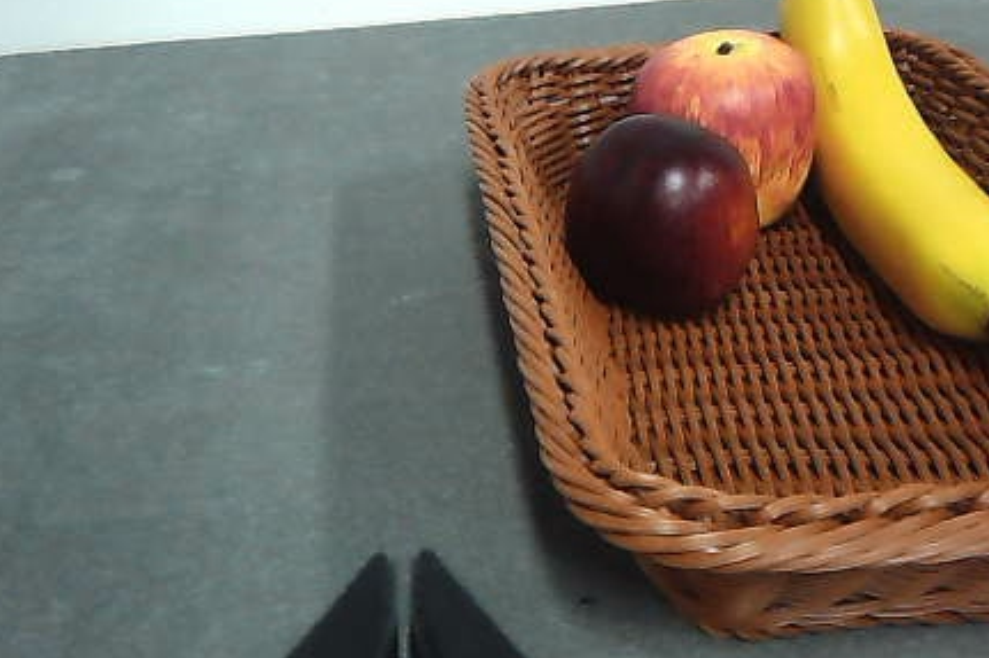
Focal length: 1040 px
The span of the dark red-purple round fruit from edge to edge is 61 millimetres.
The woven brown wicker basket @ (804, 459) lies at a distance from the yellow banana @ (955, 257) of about 81 millimetres.
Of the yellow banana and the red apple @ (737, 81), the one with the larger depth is the red apple.
